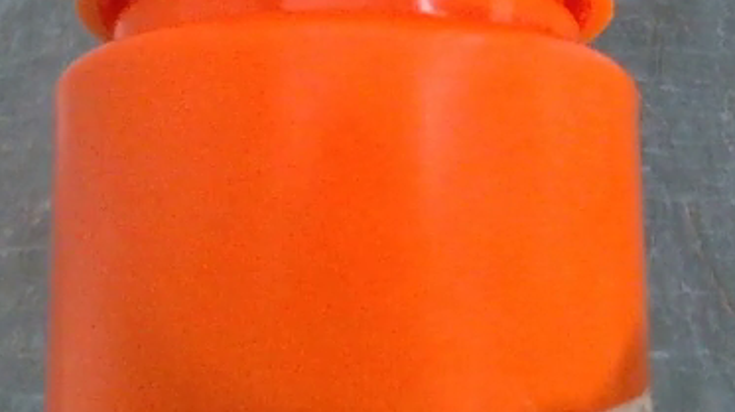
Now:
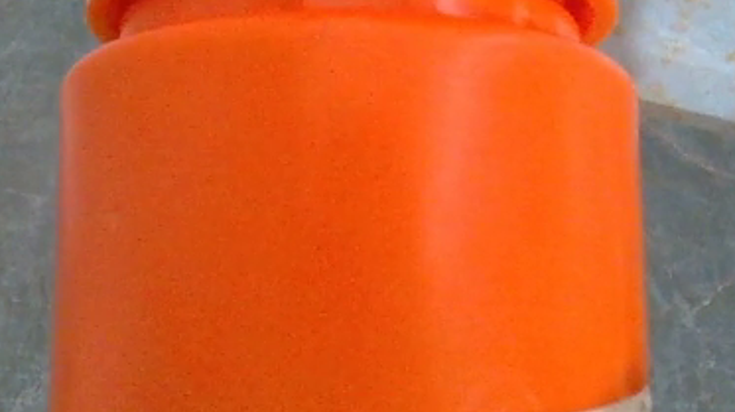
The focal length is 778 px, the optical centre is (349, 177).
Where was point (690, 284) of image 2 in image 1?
out of view
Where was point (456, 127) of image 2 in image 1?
moved
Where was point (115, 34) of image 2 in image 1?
on the gripper
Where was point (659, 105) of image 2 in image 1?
out of view
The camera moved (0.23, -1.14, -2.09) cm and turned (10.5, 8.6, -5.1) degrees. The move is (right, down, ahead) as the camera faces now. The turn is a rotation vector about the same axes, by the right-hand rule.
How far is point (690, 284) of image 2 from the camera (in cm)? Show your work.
Match in image 1: out of view, so can't triangulate
Depth by eye ≈ 43.5 cm
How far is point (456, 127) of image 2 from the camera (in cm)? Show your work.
Match in image 1: it moved, so can't triangulate
Depth by eye ≈ 5.1 cm
